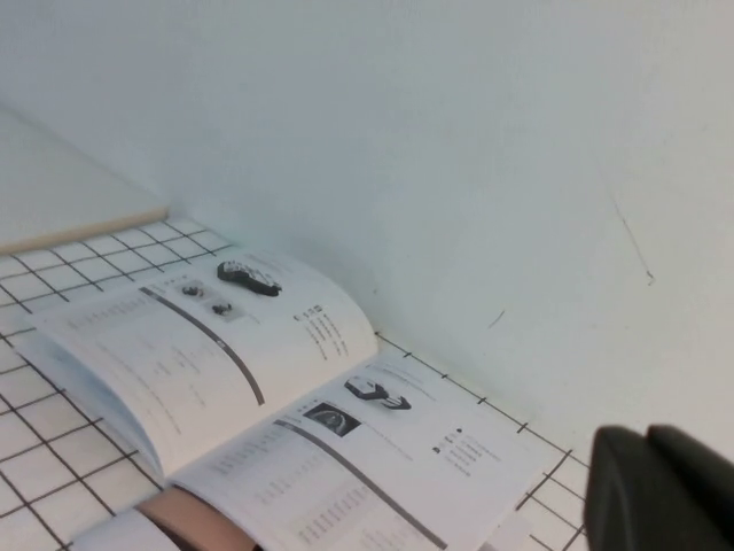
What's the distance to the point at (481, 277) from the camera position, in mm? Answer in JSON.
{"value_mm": 672}
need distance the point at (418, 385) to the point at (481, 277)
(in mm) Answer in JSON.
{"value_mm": 128}
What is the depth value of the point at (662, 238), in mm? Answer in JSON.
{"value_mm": 552}
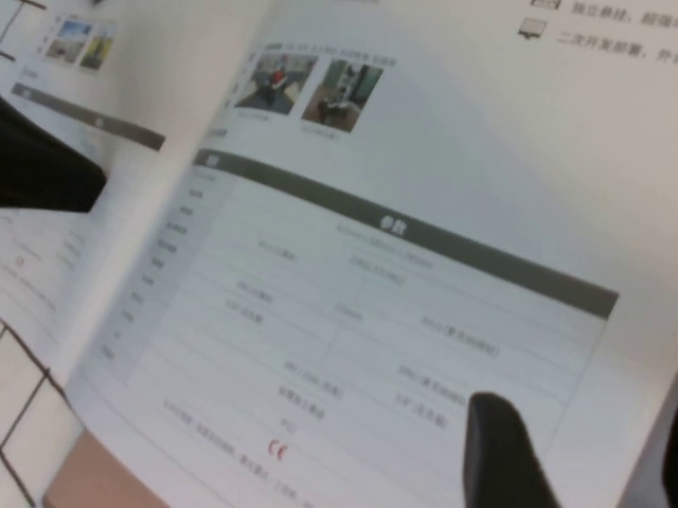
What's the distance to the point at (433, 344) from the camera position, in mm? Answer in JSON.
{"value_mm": 200}
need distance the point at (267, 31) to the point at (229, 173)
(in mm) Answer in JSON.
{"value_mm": 68}
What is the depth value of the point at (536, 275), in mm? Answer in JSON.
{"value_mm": 188}
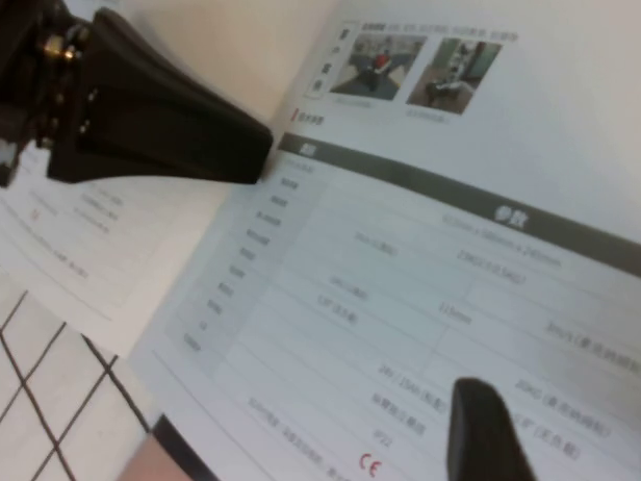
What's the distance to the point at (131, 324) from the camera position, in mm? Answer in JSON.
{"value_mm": 270}
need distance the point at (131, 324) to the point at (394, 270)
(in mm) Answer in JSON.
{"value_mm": 127}
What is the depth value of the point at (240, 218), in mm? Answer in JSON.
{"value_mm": 254}
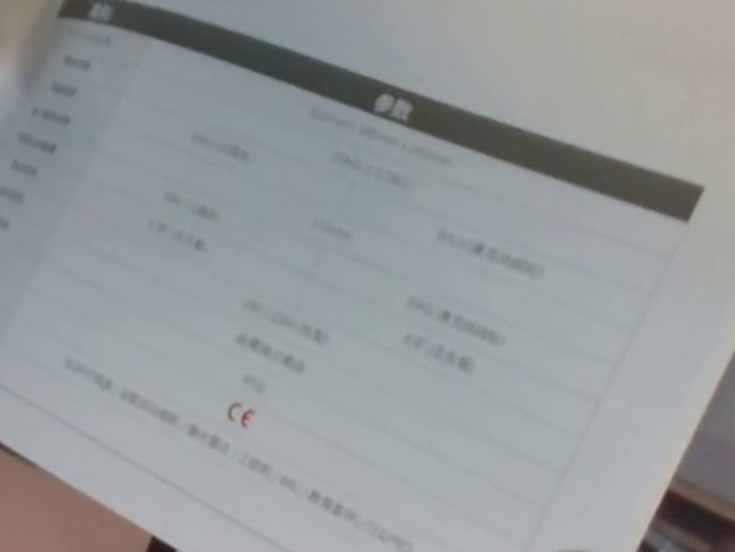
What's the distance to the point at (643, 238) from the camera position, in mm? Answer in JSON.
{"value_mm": 235}
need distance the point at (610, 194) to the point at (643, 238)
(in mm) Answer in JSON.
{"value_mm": 12}
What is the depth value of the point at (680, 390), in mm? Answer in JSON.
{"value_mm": 223}
